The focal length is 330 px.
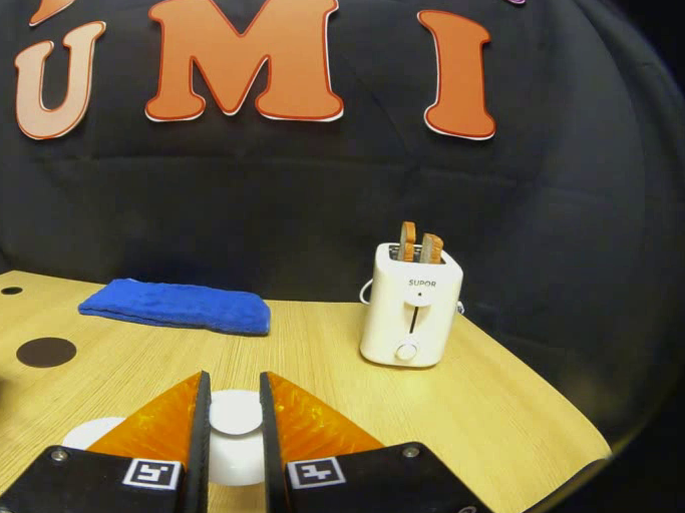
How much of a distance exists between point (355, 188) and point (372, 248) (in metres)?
0.14

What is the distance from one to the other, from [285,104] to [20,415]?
677mm

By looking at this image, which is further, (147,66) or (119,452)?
(147,66)

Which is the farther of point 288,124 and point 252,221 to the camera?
point 252,221

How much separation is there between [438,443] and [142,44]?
89.0cm

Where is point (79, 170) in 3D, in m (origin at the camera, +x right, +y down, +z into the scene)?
(-0.555, -0.214, 0.499)

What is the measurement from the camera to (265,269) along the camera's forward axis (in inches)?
25.08

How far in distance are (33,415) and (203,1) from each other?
0.85 metres

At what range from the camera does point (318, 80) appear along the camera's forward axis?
50.3cm

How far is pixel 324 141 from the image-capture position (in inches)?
21.68

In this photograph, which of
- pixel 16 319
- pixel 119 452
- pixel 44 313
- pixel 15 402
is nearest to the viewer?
pixel 119 452

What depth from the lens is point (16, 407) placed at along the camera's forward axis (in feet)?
0.60

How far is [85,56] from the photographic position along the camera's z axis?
404 millimetres

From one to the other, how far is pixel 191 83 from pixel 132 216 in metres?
0.34

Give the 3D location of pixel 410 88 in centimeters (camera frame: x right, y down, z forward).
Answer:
(15.4, -33.8, 51.9)

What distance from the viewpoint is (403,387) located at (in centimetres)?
40.6

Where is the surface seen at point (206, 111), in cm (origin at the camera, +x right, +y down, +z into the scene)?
(-23.8, -31.2, 50.5)

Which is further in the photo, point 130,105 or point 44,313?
point 130,105

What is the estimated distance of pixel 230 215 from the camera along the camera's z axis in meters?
0.59

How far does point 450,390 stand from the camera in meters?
0.39

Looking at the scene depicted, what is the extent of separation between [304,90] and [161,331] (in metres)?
0.55

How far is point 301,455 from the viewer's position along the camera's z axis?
0.09 metres

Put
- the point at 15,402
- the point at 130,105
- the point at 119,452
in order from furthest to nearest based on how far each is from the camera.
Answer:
the point at 130,105 > the point at 15,402 > the point at 119,452
